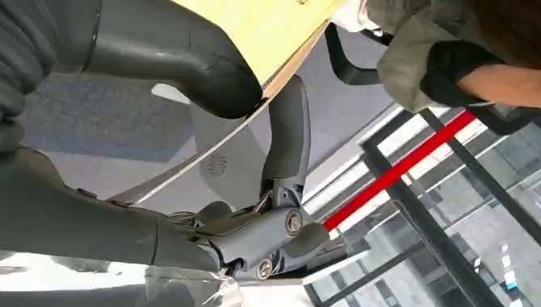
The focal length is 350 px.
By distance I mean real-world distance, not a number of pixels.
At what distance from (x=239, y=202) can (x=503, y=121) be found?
0.855 meters

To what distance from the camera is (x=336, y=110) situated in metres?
2.630

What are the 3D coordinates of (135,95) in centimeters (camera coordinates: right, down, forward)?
(-59.1, -25.4, 150.9)

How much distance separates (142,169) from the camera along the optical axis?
199.5cm

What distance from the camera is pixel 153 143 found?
6.064 feet

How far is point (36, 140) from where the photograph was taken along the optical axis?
1.450 metres

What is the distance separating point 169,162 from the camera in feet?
6.780

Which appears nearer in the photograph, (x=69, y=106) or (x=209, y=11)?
(x=209, y=11)

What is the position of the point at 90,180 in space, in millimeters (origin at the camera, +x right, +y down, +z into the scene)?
(-963, 147, 1846)

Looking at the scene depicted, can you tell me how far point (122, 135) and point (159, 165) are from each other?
0.407m

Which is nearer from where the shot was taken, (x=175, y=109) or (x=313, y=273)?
(x=313, y=273)

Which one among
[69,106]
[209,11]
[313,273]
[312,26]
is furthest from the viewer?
[69,106]

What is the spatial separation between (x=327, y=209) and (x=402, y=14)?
3541mm

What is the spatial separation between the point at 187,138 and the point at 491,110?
1465mm

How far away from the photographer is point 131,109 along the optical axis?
5.134 ft

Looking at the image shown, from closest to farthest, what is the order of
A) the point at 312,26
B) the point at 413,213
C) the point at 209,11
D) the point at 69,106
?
the point at 209,11 < the point at 312,26 < the point at 69,106 < the point at 413,213

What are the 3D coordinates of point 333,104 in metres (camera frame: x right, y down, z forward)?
(0.457, -0.357, 2.532)

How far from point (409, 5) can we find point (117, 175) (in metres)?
1.717

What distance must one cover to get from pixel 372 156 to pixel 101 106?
261.3 centimetres

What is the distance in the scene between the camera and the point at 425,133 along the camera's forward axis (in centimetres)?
350.7

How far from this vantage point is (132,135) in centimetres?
171.2

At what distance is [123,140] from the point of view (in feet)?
5.604

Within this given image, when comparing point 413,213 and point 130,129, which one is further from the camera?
point 413,213
